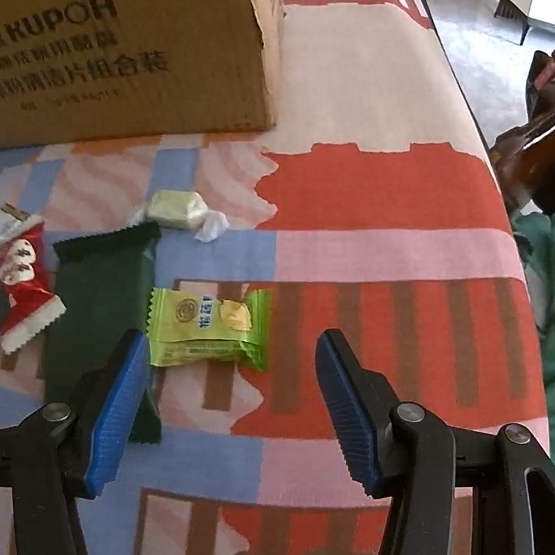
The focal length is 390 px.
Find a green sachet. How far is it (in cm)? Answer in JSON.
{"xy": [189, 328], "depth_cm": 13.8}
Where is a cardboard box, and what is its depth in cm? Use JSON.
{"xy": [117, 5], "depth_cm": 14.2}
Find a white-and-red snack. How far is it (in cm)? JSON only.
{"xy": [36, 306], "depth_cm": 14.5}
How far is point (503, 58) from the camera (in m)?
1.40
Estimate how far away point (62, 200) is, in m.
0.20
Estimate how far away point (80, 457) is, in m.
0.07
